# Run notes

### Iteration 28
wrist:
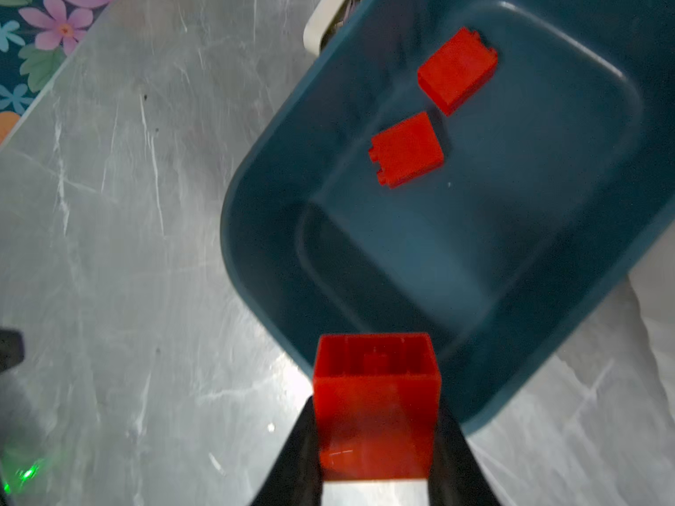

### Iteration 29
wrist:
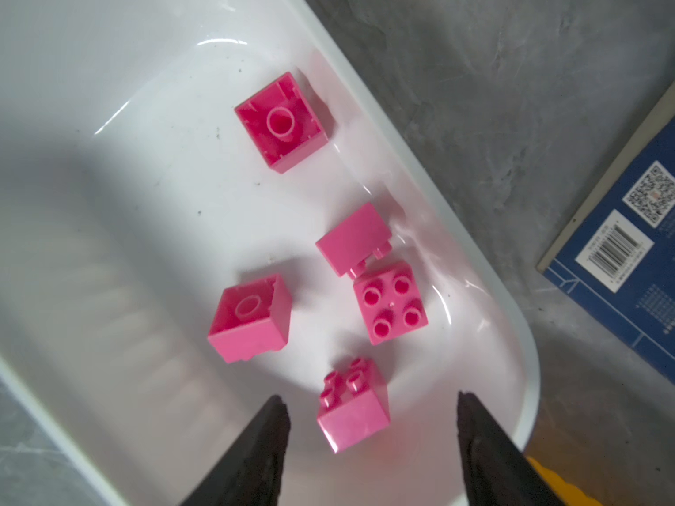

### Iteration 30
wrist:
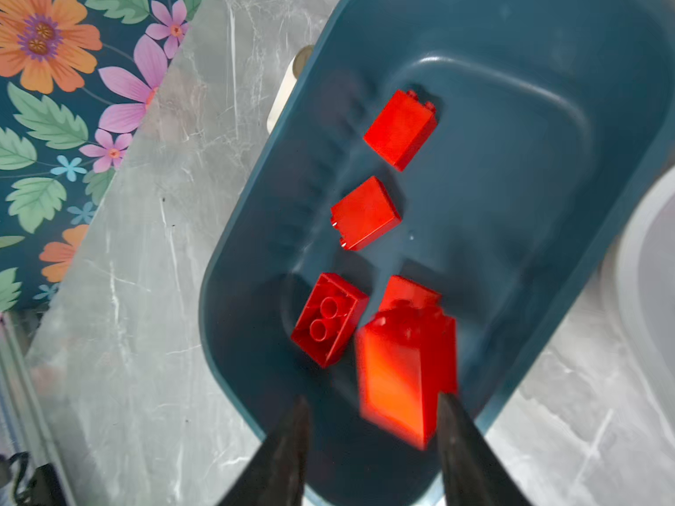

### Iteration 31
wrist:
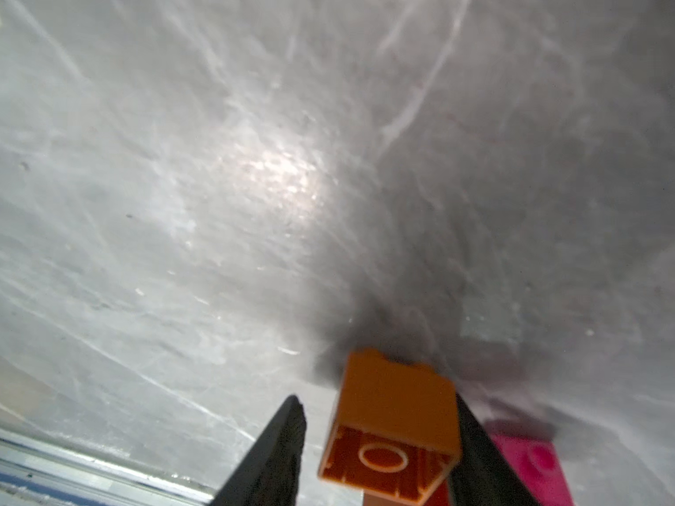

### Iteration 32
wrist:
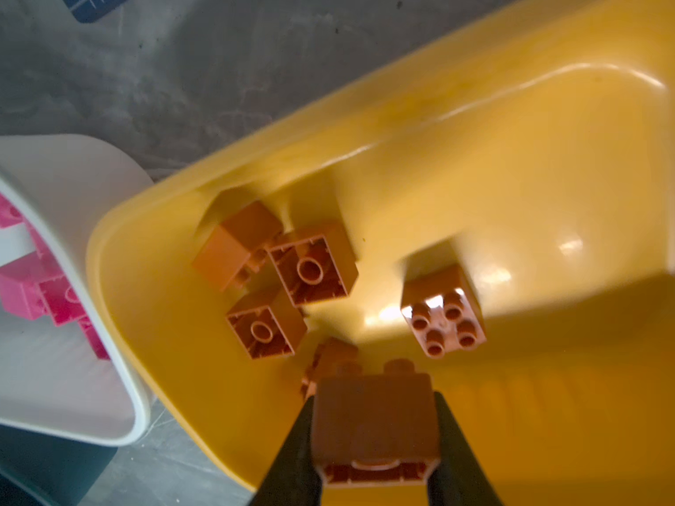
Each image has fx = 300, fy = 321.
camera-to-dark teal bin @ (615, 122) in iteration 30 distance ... 5 inches
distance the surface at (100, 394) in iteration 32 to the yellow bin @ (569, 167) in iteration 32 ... 11 inches
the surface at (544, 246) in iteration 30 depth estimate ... 6 inches
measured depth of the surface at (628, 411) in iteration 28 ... 6 inches
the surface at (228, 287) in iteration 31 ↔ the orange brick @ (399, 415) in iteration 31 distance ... 2 inches
